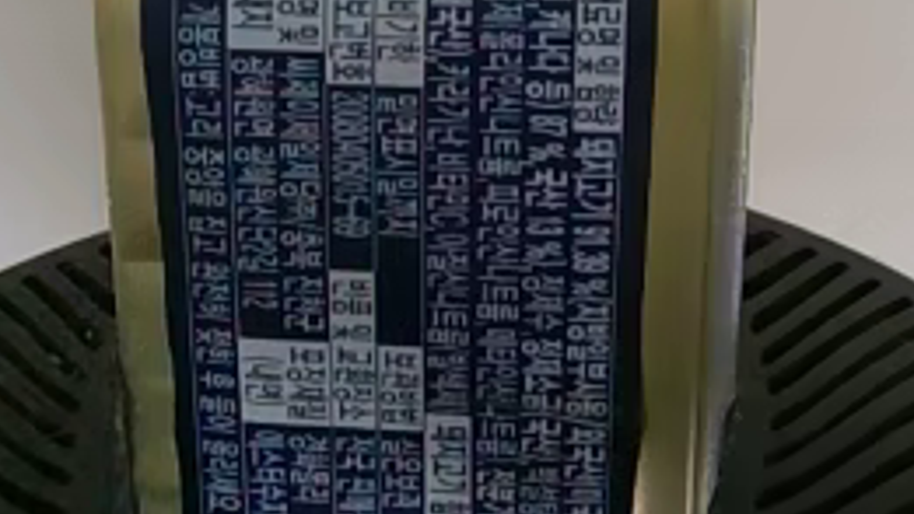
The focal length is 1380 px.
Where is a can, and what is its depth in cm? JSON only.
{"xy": [425, 85], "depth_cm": 9.6}
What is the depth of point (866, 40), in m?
0.229
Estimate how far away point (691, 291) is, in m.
0.099
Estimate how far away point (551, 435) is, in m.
0.102
